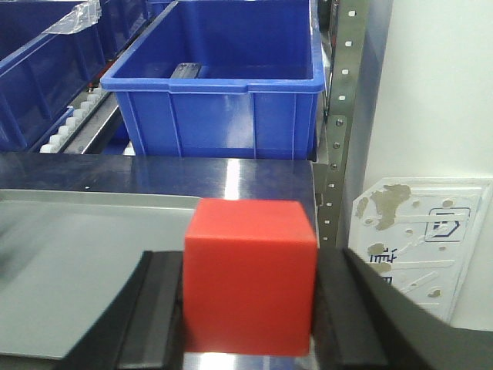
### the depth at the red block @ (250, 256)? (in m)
0.091 m

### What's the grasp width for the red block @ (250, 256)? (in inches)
1.3 in

